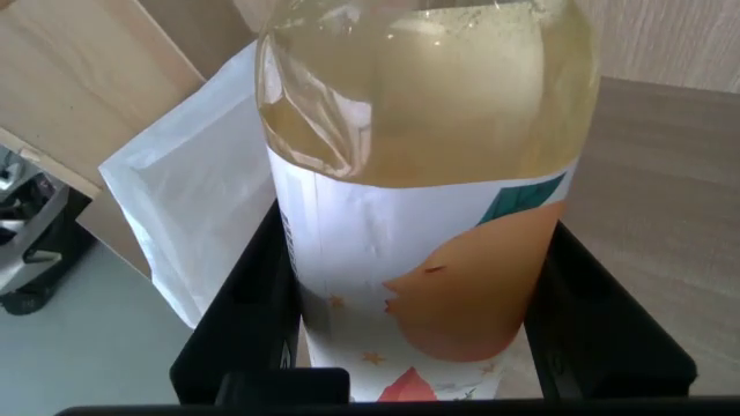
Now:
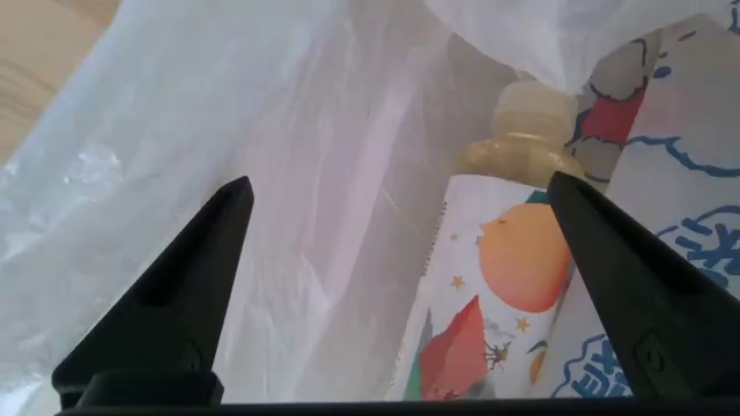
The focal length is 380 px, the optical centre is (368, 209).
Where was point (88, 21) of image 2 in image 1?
[120, 33]
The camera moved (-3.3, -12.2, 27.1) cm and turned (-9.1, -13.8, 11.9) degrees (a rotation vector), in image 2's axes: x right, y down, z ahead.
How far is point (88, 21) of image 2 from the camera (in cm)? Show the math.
Same point in image 1: (120, 33)
Lens distortion: small
Without the rotation = (120, 33) rotated by (9.1, 13.8, -11.9) degrees = (188, 28)
Disparity in x = 188 − 88 = 100 px
Pixels from centre = 188 − 368 = -180 px
Depth = (focal length × move right − pixels from centre × move ahead) ÷ disparity = (380 × (-3.3) − (-180) × 27.1) ÷ 100 = (-1254 − (-4878)) ÷ 100 = 3624 ÷ 100 = 36.2 cm
